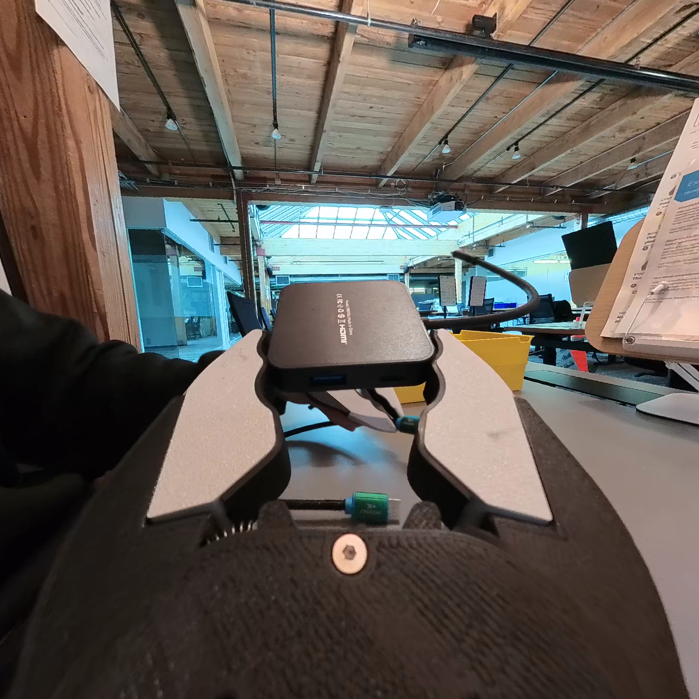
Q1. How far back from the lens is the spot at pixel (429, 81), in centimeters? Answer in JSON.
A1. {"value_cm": 329.0}

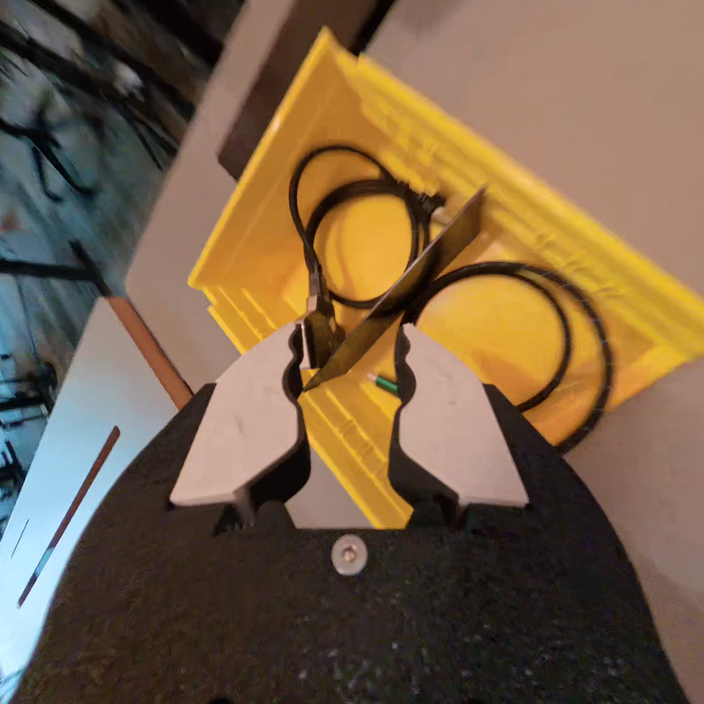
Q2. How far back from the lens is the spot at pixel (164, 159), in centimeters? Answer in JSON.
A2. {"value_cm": 148.9}

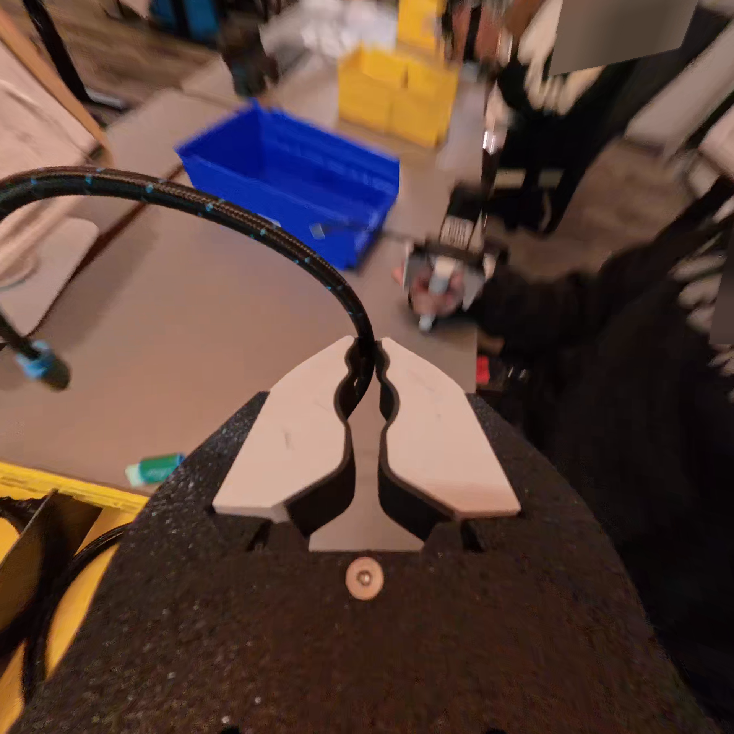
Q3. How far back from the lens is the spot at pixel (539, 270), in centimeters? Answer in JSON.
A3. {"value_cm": 181.7}

